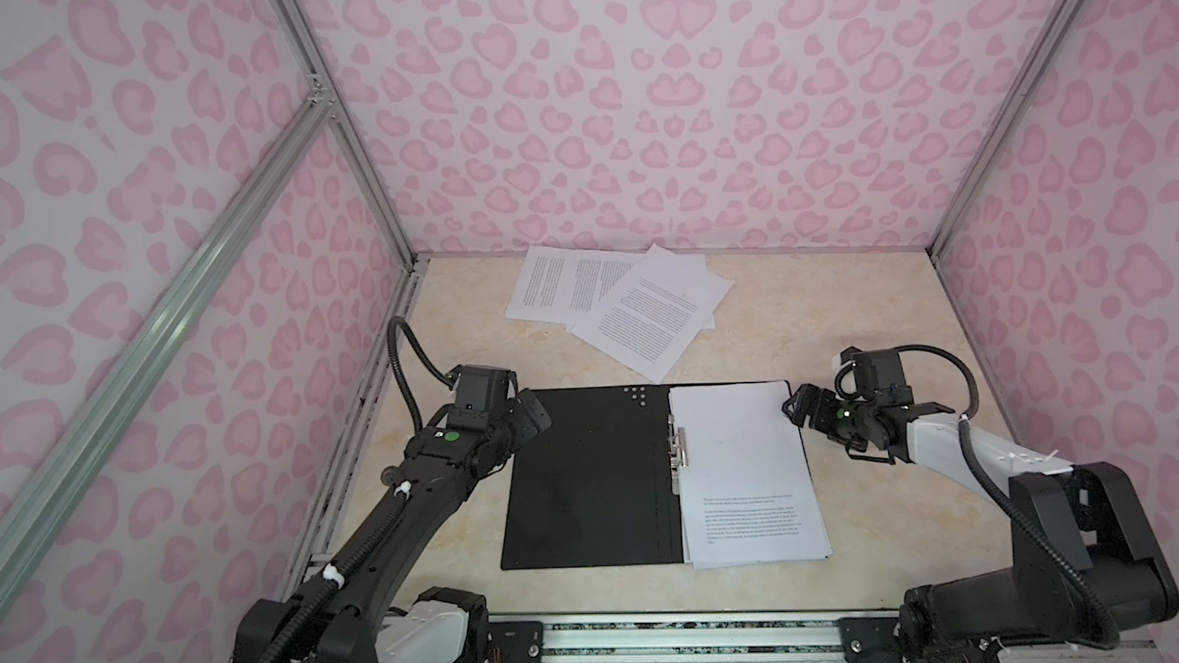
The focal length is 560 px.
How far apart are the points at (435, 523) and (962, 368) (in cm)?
69.3
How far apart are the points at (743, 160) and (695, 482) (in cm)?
61.3
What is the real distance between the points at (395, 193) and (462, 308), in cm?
27.3
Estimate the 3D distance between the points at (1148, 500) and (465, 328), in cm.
112.9
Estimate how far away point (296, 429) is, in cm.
90.2
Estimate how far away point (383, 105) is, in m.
0.996
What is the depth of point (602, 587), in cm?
80.9
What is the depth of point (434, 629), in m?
0.586
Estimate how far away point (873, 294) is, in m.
1.163
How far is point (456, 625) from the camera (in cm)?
62.4
